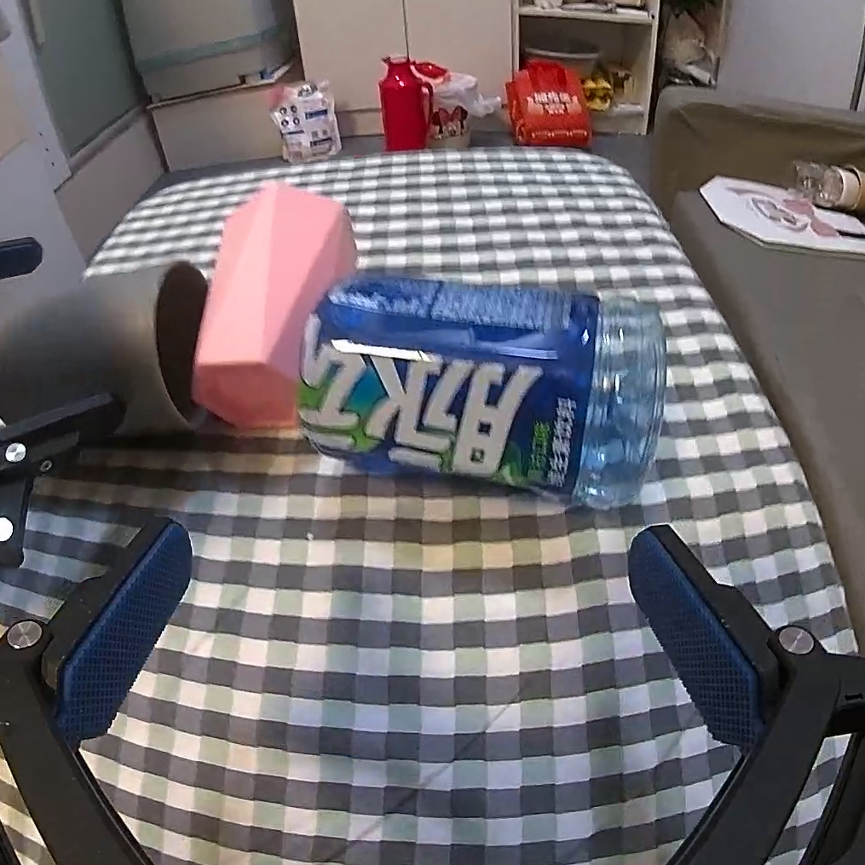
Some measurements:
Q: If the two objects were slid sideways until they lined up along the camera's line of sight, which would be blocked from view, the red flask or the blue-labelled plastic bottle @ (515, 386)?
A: The red flask.
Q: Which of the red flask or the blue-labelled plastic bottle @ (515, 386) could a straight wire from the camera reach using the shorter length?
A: The blue-labelled plastic bottle.
